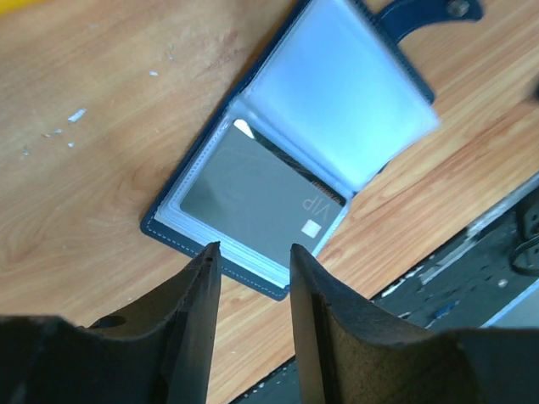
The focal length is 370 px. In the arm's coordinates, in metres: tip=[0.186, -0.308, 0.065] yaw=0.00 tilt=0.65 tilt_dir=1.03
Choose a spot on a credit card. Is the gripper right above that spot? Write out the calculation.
Credit card: pixel (256, 199)
Going straight down, the gripper lands at: (221, 212)
Offset right in the picture ≈ 0.020 m
Offset up in the picture ≈ 0.005 m
Picture right, in the arm's axes = (cos(yaw), sin(yaw)) = (cos(0.00), sin(0.00)) = (1.000, 0.000)
Picture up, in the arm's axes = (-sin(yaw), cos(yaw)) = (0.000, 1.000)
Move = offset right × picture right + offset up × picture up = 0.020 × (1.000, 0.000) + 0.005 × (0.000, 1.000) = (0.020, 0.005) m
Goal = tip + move = (0.186, -0.308) + (0.020, 0.005) = (0.206, -0.303) m
Distance to move = √(0.020² + 0.005²) = 0.021 m
Lined up (within 0.02 m)? 0.021 ≥ 0.02, so no
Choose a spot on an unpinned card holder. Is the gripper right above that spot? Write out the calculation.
Unpinned card holder: pixel (341, 105)
Going straight down, the gripper lands at: (221, 212)
Offset right in the picture ≈ 0.062 m
Offset up in the picture ≈ 0.054 m
Picture right, in the arm's axes = (cos(yaw), sin(yaw)) = (cos(0.00), sin(0.00)) = (1.000, 0.000)
Picture up, in the arm's axes = (-sin(yaw), cos(yaw)) = (0.000, 1.000)
Move = offset right × picture right + offset up × picture up = 0.062 × (1.000, 0.000) + 0.054 × (0.000, 1.000) = (0.062, 0.054) m
Goal = tip + move = (0.186, -0.308) + (0.062, 0.054) = (0.248, -0.254) m
Distance to move = √(0.062² + 0.054²) = 0.082 m
Lined up (within 0.02 m)? 0.082 ≥ 0.02, so no
